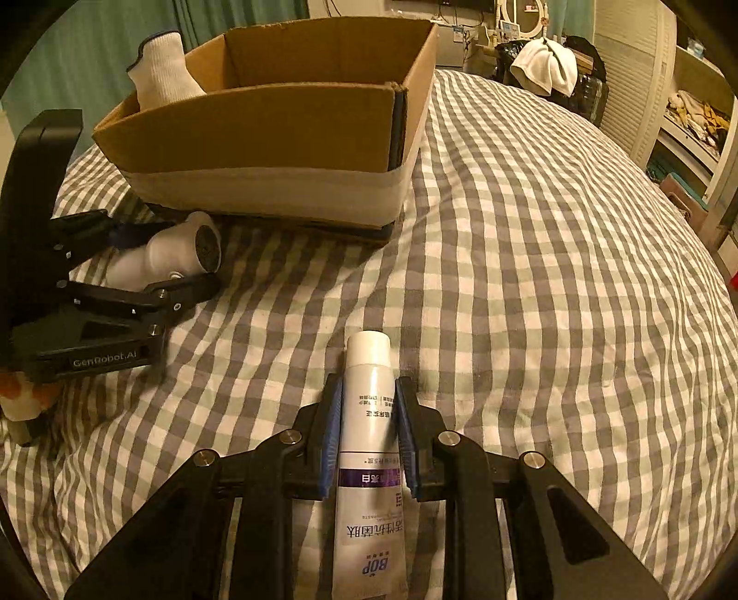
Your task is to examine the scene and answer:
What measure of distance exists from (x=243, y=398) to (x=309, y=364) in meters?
0.04

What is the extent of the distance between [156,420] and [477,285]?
0.19m

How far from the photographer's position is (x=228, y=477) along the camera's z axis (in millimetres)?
60

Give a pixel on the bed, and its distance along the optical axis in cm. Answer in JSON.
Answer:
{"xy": [531, 277], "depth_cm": 14.3}

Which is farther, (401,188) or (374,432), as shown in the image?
(401,188)

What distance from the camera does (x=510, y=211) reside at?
167 millimetres

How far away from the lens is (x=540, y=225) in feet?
0.52

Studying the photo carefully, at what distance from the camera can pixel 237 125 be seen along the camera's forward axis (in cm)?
10.3

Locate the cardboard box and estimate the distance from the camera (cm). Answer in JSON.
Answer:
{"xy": [258, 134], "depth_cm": 10.8}

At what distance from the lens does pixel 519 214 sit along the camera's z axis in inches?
6.51

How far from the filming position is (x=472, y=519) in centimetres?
4.5

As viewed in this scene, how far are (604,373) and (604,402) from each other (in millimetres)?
17

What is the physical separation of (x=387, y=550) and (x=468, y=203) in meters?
0.19

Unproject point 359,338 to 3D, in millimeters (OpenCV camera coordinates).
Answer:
(-4, 12, 121)

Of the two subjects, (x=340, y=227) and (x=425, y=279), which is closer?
(x=425, y=279)

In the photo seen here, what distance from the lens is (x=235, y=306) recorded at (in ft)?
0.51

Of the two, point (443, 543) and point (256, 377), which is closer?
point (443, 543)

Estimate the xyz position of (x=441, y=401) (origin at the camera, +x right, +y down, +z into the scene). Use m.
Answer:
(0.033, 0.042, 0.123)

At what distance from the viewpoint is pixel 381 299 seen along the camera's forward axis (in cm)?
14.8
